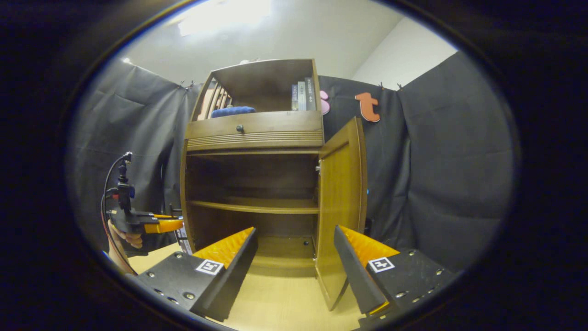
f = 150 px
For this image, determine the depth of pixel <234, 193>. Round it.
Approximately 0.87 meters
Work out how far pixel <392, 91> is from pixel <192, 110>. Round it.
Approximately 1.66 meters
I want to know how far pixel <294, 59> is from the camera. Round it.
Approximately 0.57 meters
